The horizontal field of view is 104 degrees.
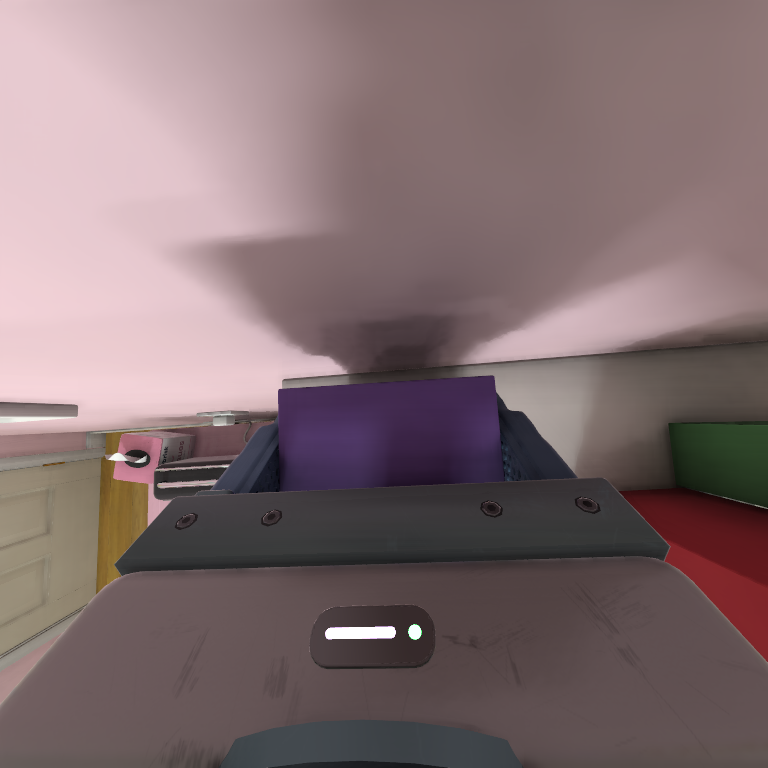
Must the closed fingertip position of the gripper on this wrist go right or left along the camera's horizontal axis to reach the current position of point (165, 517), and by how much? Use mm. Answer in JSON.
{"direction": "left", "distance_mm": 56}

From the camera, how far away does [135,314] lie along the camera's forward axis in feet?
0.344

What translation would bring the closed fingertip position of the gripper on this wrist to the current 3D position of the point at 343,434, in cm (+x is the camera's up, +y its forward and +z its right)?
(-0.7, -4.5, -1.9)

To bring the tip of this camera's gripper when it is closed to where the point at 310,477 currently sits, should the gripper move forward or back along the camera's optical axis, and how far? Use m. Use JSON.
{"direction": "back", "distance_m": 0.046}

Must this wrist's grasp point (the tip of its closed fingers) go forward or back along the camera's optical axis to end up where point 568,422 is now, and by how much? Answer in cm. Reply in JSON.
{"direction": "forward", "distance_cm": 8.7}

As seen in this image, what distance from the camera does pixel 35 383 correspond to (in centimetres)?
21.5

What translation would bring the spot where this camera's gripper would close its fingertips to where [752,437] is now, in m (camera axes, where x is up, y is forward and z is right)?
(-0.021, 0.022, 0.228)

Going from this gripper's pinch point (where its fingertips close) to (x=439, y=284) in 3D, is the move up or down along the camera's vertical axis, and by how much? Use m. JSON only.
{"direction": "up", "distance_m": 0.046}

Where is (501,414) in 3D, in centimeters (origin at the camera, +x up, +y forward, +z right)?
(-1.3, 12.6, 5.0)

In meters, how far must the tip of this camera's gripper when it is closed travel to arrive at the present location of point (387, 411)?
0.045

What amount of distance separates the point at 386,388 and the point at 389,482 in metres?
0.037

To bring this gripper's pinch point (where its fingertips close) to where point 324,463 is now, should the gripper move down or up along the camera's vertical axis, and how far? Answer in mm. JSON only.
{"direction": "down", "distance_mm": 19}

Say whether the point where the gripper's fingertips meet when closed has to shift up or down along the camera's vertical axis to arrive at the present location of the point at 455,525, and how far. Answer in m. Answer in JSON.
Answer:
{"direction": "down", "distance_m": 0.017}

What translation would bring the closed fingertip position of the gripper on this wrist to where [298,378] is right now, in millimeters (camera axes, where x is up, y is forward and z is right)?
(18, 108, -82)

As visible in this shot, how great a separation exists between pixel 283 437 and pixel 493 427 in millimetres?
84

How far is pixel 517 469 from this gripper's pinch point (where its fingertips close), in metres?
0.077

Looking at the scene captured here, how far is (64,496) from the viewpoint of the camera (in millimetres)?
1555

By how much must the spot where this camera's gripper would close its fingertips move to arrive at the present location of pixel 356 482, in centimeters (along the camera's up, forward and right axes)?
(-2.6, -4.7, -1.4)

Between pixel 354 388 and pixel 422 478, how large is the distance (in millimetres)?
44

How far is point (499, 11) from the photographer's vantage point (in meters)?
0.032
